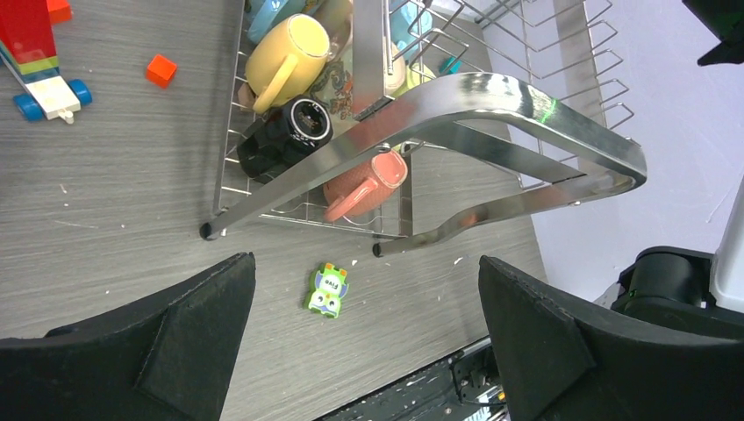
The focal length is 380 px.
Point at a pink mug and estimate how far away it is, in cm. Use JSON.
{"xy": [362, 188], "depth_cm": 46.2}
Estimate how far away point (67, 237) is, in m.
0.395
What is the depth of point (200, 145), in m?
0.493
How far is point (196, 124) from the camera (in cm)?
49.6
